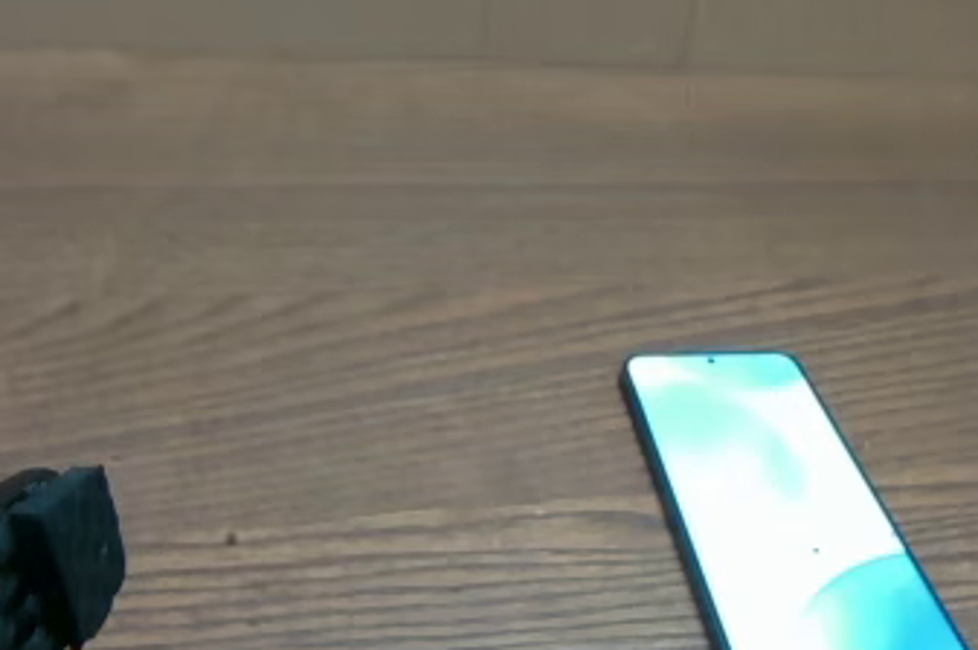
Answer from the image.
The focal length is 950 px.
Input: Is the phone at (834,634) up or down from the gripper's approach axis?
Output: Down.
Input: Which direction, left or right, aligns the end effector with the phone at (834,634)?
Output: Right.
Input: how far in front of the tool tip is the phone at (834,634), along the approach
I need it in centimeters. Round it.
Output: ~12 centimeters.
